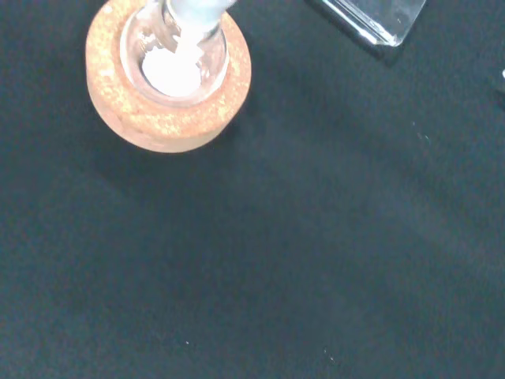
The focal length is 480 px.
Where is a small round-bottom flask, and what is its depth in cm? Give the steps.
Pixel: (169, 61)
Edge pixels: (87, 76), (250, 76)
Size in the image = 250 - 87 = 163 px
True size ≈ 7.8 cm
Depth = focal length · true size / size in the image = 480 · 7.8 / 163 = 23.0 cm
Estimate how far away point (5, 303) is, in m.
0.216
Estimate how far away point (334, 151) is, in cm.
28.5
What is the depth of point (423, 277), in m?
0.289
